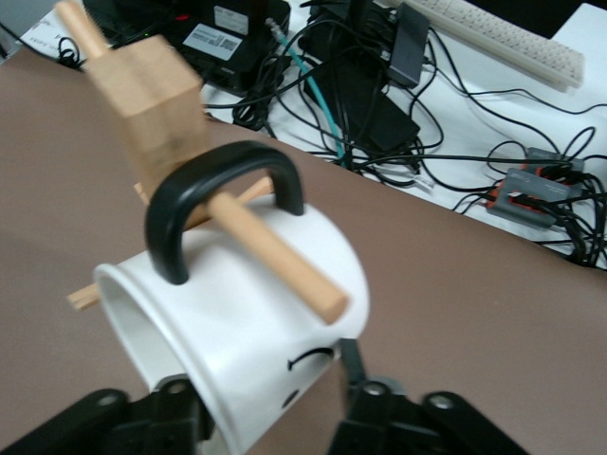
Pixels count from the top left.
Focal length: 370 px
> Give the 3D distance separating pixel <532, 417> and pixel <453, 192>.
That's roughly 30.7 centimetres.
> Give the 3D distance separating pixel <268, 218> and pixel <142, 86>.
That's roughly 6.7 centimetres.
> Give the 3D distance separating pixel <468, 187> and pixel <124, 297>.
That's roughly 52.2 centimetres.
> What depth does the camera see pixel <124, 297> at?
Approximately 17.3 centimetres.
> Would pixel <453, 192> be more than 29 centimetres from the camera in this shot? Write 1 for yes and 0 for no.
1
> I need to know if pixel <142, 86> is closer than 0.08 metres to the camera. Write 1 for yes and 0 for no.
0
